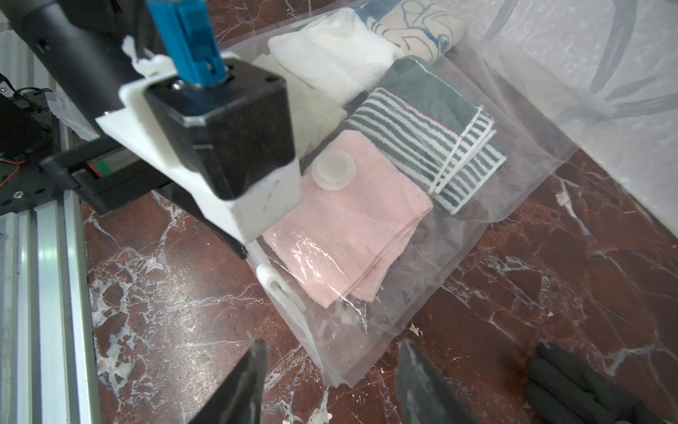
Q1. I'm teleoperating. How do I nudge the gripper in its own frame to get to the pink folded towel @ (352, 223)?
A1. Right 21 mm, down 44 mm, forward 178 mm.

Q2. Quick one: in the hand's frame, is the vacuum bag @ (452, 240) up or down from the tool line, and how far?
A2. Down 82 mm.

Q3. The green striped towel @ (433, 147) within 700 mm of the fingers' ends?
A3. Yes.

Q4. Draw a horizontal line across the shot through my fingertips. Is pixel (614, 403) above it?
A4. No.

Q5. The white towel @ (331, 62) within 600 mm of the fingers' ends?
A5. Yes.

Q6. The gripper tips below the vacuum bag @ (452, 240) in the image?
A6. Yes.

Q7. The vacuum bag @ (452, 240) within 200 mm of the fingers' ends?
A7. No.

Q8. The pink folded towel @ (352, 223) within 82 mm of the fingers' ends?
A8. No.

